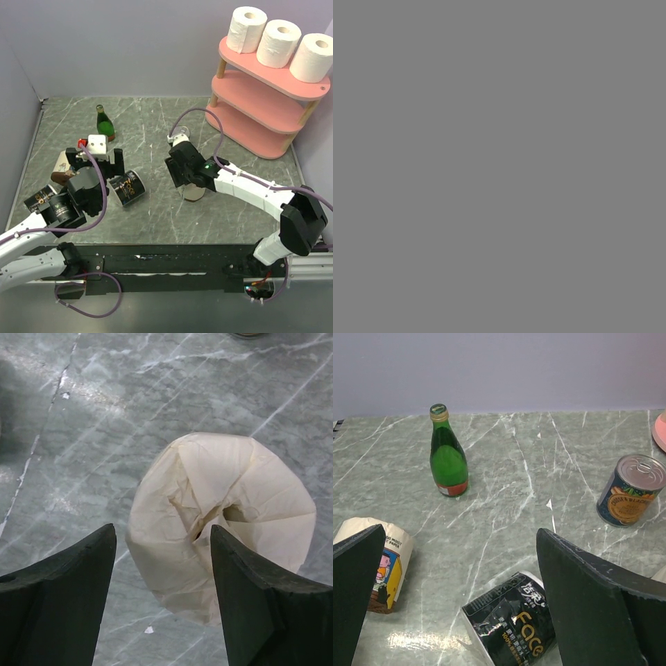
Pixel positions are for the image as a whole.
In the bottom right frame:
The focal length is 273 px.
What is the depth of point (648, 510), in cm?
49.3
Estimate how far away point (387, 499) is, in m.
0.55
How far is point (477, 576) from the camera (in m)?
0.44
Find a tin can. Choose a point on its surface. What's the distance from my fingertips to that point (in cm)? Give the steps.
Where the fingertips would meet: at (459, 533), depth ≈ 14.9 cm
Tin can: at (632, 491), depth ≈ 40.2 cm
Forward = object depth − fingertip depth = 40.2 − 14.9 = 25.3 cm
Right of the fingertips ≈ 24.8 cm
Down from the fingertips ≈ -3.2 cm
Straight-line distance = √(forward² + right² + down²) = √(25.3² + 24.8² + (-3.2)²) = 35.6 cm
